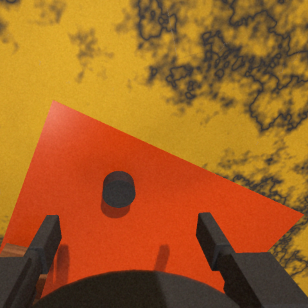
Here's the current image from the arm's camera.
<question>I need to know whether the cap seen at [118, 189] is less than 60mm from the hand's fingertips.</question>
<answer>Yes.</answer>
